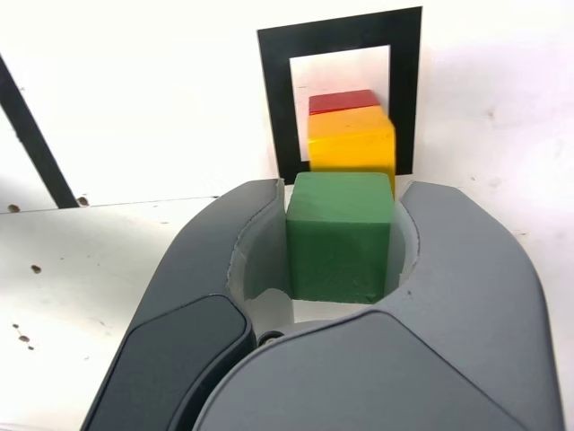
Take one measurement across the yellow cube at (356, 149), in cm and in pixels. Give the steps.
Real size ≈ 4.0 cm
Edge pixels: (308, 149), (395, 149)
Size in pixels = 395 - 308 = 87 px
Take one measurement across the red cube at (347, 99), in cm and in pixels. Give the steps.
Real size ≈ 4.1 cm
Edge pixels: (308, 105), (376, 96)
Size in pixels = √((376 - 308)² + (105 - 96)²) = 69 px
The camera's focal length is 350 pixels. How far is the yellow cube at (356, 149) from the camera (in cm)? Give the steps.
Distance = focal length × real size / size in pixels = 350 × 4.0 / 87 = 16.1 cm
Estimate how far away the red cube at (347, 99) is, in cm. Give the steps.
Distance = focal length × real size / size in pixels = 350 × 4.1 / 69 = 20.8 cm
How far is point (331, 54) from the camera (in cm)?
21.6
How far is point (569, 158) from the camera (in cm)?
24.0
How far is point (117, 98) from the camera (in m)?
0.240
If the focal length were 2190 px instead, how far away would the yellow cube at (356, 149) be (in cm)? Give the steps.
Distance = focal length × real size / size in pixels = 2190 × 4.0 / 87 = 100.7 cm
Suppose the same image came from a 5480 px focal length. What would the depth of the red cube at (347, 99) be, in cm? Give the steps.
Distance = focal length × real size / size in pixels = 5480 × 4.1 / 69 = 325.6 cm
